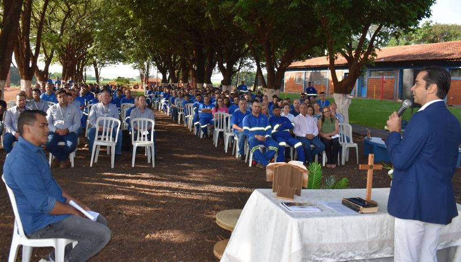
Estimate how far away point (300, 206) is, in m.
2.854
